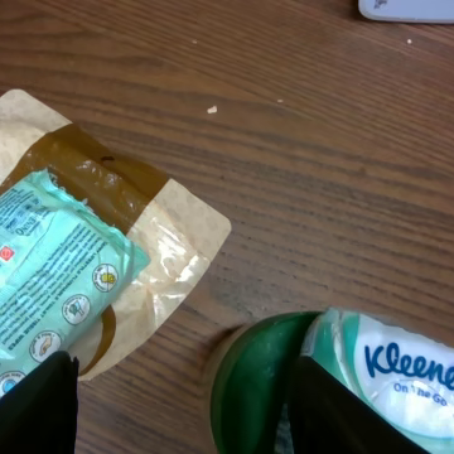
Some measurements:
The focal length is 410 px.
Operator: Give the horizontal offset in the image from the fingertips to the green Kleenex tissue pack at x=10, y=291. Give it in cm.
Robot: Left: 7.8 cm
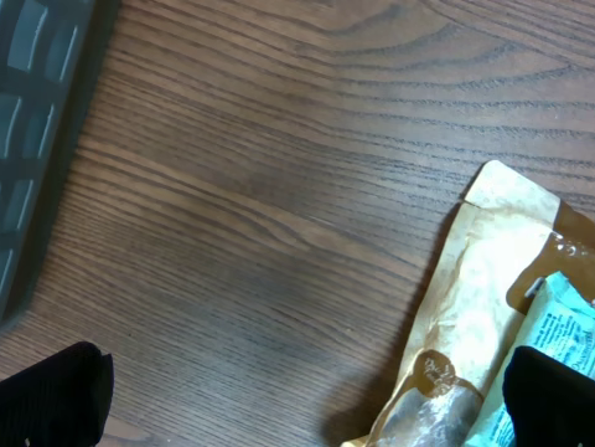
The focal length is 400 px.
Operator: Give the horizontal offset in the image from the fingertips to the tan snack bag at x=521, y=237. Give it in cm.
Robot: Right: 11.4 cm
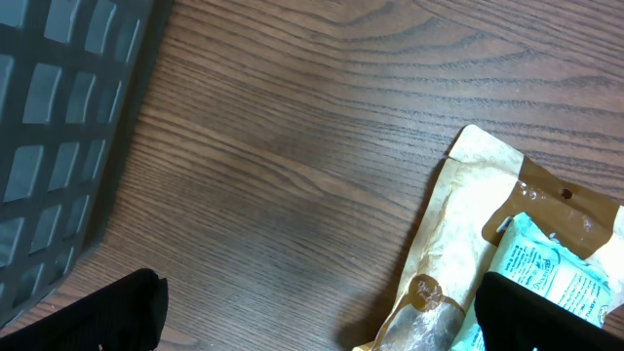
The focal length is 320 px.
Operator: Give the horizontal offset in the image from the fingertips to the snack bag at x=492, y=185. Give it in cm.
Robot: Right: 11.4 cm
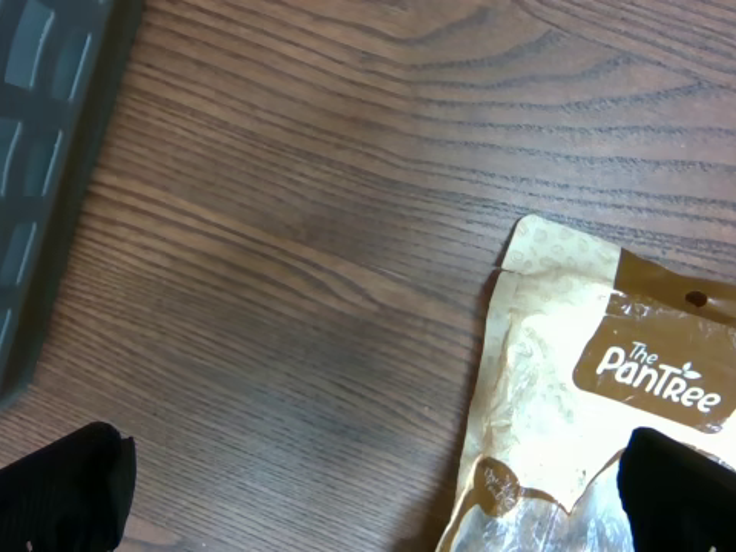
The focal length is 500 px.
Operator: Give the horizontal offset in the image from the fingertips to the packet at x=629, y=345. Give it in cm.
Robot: Right: 11.0 cm
